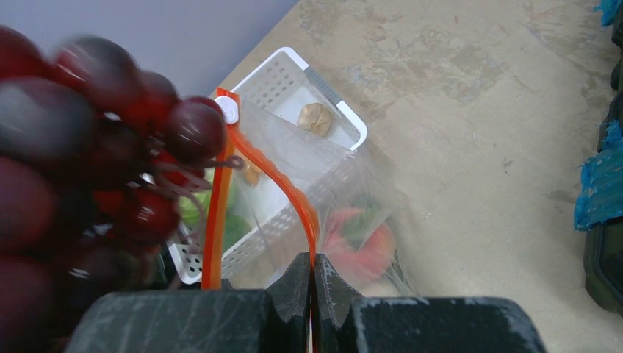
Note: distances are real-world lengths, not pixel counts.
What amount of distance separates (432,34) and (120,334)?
543mm

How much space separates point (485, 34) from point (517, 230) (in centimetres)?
27.9

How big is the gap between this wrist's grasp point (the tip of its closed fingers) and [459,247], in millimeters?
287

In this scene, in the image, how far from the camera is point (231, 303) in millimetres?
34

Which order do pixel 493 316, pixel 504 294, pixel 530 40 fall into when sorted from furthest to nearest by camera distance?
pixel 530 40 → pixel 504 294 → pixel 493 316

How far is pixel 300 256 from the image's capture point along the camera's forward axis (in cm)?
13.2

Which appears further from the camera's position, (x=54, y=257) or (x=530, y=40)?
(x=530, y=40)

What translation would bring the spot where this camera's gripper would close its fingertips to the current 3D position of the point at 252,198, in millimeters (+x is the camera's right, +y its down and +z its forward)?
(-96, -9, 336)

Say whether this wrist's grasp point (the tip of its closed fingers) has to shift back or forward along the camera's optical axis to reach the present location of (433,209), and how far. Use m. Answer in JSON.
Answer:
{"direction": "forward", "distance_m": 0.251}

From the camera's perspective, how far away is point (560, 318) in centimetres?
31.9

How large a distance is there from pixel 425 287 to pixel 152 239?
0.35 meters

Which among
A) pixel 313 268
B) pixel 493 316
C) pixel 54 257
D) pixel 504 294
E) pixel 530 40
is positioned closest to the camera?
pixel 493 316

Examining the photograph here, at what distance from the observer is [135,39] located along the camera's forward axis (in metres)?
0.50

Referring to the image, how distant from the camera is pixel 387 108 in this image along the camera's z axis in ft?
1.53

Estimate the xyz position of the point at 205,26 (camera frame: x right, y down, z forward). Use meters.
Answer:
(-0.197, -0.271, 0.557)

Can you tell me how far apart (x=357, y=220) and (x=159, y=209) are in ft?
1.09

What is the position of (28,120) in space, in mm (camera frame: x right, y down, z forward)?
(-59, -12, 64)

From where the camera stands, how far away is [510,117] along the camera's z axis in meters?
0.40

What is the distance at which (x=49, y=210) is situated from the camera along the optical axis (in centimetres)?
6.6

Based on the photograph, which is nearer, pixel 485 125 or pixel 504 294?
pixel 504 294

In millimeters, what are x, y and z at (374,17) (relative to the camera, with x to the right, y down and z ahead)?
(96, -273, 531)

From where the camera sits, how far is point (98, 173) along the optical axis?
0.08m

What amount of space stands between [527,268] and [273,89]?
1.358 ft

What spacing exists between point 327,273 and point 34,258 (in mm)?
78

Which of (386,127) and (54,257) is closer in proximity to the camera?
(54,257)

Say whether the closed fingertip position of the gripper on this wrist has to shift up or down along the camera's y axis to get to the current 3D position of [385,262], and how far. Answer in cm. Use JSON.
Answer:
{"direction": "down", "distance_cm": 6.5}

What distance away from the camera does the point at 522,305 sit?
0.33 m
